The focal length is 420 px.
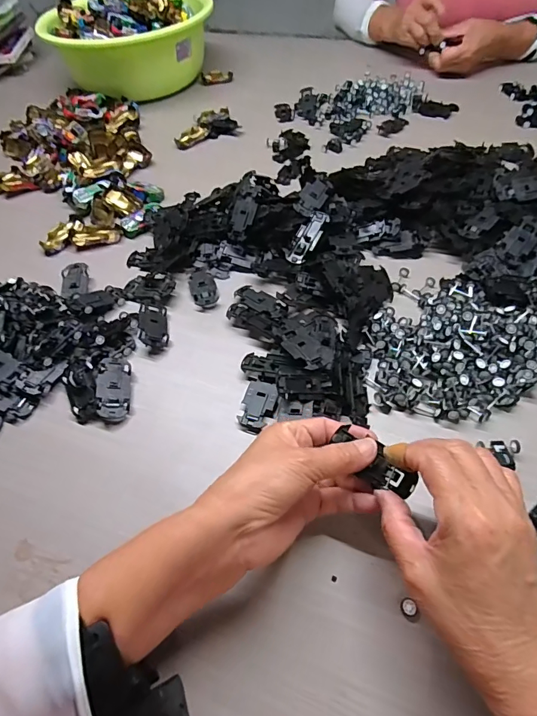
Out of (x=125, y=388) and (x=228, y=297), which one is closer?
(x=125, y=388)

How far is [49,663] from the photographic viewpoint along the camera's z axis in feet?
0.73

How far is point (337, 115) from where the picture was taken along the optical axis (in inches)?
28.08

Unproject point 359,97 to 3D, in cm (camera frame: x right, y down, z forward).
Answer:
(15.6, -45.0, 73.1)

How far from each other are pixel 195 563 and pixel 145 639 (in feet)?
0.17

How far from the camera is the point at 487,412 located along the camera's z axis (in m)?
0.37

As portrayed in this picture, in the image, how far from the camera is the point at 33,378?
1.361ft

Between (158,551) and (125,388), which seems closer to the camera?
(158,551)

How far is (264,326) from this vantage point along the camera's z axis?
1.437 feet

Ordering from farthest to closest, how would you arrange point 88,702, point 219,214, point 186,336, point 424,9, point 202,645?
point 424,9, point 219,214, point 186,336, point 202,645, point 88,702

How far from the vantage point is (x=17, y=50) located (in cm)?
92.0

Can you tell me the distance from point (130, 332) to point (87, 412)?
10.0cm

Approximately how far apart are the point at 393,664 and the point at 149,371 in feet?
1.03

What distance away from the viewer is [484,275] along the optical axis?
0.45 m

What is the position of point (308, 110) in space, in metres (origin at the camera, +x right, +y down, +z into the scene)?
(0.069, -0.423, 0.726)

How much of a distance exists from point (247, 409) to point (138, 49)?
69.2 cm

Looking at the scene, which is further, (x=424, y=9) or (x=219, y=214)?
(x=424, y=9)

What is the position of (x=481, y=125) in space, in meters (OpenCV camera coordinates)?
(0.338, -0.370, 0.673)

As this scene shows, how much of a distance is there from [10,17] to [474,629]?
1244 mm

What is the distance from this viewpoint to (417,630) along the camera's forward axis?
0.918ft

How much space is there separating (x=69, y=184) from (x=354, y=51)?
0.67 meters

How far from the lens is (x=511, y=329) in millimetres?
385

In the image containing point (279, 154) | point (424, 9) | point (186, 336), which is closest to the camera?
point (186, 336)
